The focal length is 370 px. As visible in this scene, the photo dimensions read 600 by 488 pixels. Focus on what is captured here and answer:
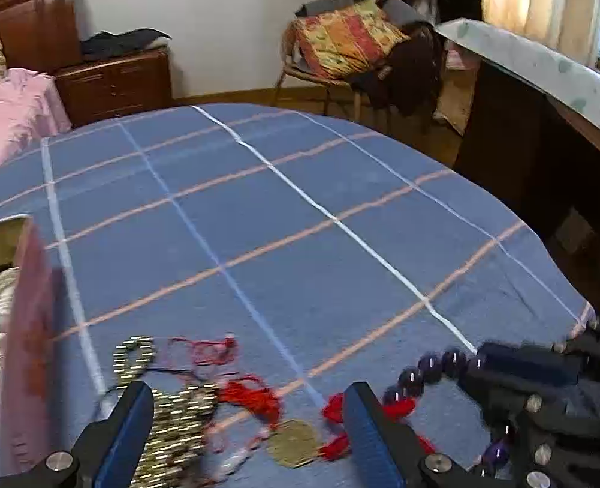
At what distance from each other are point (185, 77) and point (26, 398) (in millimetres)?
2148

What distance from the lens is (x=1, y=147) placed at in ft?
2.42

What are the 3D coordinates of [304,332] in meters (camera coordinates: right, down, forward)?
(0.003, 0.047, 0.193)

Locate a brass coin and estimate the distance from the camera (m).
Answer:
(294, 443), 0.145 m

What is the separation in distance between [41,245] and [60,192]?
0.11 m

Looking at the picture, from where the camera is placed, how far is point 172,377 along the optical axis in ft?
0.54

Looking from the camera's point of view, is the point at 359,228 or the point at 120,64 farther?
the point at 120,64

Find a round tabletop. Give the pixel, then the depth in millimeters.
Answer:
(302, 191), 294 millimeters

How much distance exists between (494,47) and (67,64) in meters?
1.73

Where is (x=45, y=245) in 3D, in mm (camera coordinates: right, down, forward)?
(-186, -4, 227)

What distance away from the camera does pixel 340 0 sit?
142.9cm

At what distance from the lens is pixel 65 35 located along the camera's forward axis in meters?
1.26

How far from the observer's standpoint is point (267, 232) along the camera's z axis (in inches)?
9.99

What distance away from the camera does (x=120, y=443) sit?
7.3 centimetres

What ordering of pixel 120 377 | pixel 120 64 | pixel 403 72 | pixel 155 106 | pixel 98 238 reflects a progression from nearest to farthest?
pixel 120 377 < pixel 98 238 < pixel 403 72 < pixel 120 64 < pixel 155 106

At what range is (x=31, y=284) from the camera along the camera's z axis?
15.9 cm

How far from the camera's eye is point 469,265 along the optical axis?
23.8 centimetres

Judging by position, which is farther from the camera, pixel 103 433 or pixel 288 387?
pixel 288 387

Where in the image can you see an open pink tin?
[26, 347]

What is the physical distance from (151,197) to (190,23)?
6.380 feet
